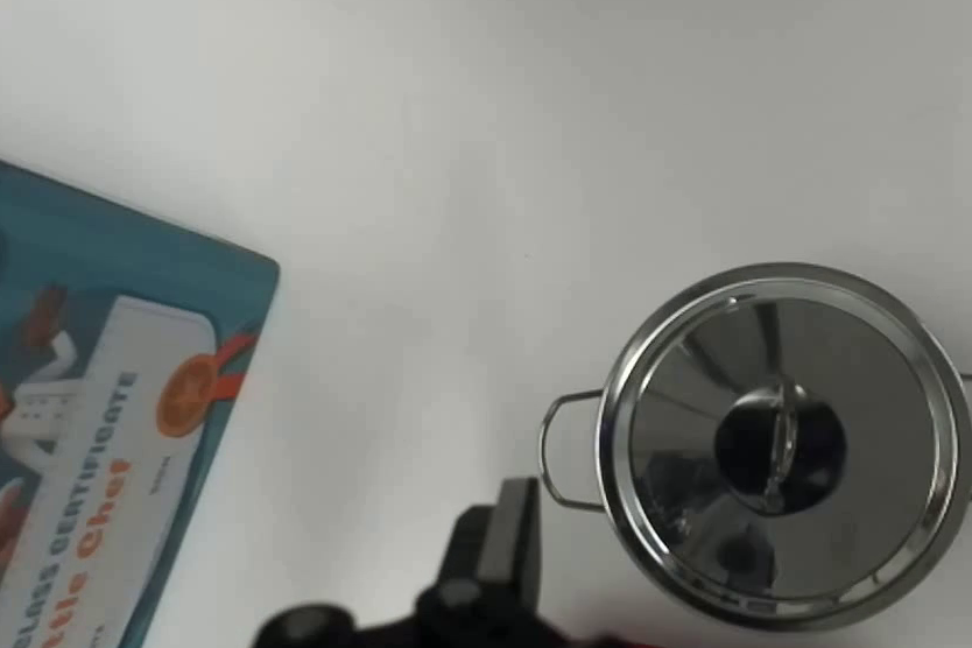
Depth of the lid @ (787, 421) from the viewer? Reply in plain English.
From where the picture was taken, the lid @ (787, 421) is about 9 inches away.

I'm curious how wide the lid @ (787, 421) is. Reply in plain English.
The width of the lid @ (787, 421) is 4 inches.

